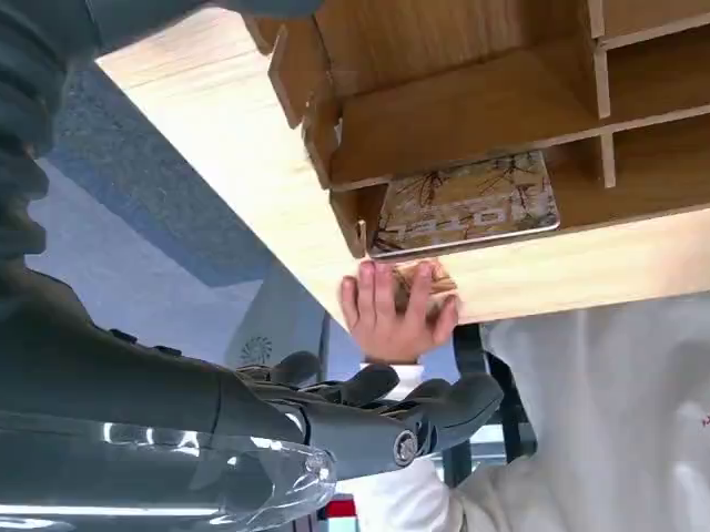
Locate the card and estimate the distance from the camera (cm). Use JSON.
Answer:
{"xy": [465, 203], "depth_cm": 15.2}

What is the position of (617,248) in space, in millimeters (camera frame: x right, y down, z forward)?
(239, -16, 427)

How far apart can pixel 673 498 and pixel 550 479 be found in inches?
5.38

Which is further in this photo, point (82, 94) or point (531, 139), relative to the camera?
point (82, 94)

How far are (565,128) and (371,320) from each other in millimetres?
368

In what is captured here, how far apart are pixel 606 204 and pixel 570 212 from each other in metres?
0.013

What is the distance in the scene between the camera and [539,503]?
1.919ft

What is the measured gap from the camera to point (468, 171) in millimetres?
171

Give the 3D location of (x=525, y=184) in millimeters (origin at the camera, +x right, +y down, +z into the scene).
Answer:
(54, -26, 151)

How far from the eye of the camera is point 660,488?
55.1 centimetres

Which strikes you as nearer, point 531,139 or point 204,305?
point 531,139

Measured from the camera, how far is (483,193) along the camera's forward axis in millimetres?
154

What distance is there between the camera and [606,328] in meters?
0.677

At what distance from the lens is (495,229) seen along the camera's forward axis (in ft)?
0.442

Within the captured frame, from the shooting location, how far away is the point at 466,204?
152mm

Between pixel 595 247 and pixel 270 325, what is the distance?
39.01 inches

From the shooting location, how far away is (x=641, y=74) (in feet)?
0.536

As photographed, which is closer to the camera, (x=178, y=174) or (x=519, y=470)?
(x=519, y=470)
